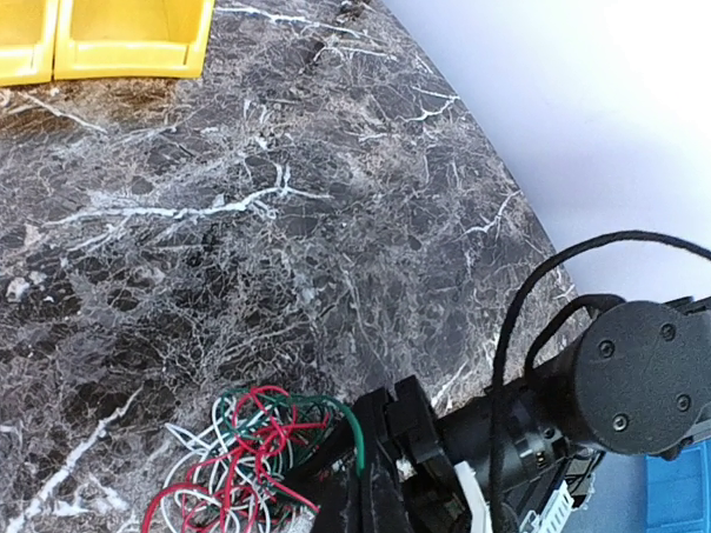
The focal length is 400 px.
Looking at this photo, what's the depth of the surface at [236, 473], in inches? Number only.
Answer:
8.5
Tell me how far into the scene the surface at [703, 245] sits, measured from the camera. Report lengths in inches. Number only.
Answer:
18.0
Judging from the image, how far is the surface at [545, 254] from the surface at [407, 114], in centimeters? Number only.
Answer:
27.8
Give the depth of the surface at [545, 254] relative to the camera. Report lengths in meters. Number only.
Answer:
0.540
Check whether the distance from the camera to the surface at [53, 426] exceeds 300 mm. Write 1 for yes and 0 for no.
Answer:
0
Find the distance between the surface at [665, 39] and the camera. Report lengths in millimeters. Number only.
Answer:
394
